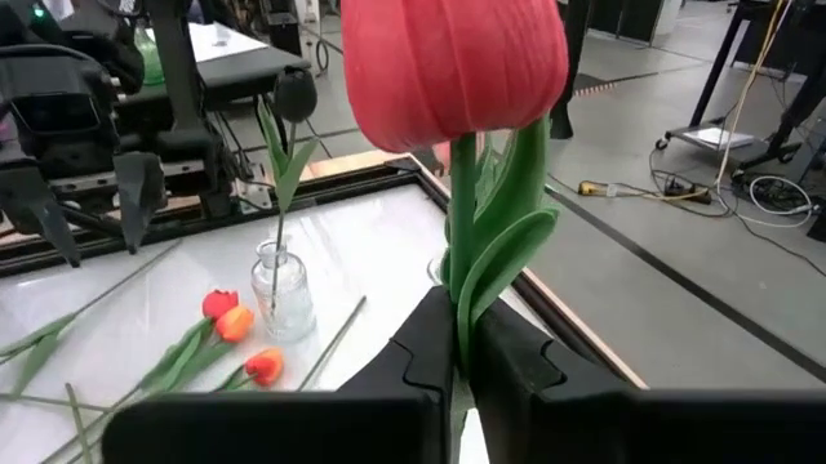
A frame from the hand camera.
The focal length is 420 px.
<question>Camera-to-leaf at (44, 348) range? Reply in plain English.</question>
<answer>It's 20.0 inches away.</answer>
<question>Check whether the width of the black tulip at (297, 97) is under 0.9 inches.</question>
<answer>no</answer>
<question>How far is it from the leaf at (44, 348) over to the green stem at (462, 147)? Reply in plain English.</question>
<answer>It comes to 25.5 inches.</answer>
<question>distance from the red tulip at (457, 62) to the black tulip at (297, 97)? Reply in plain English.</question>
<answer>The distance is about 11.7 inches.</answer>
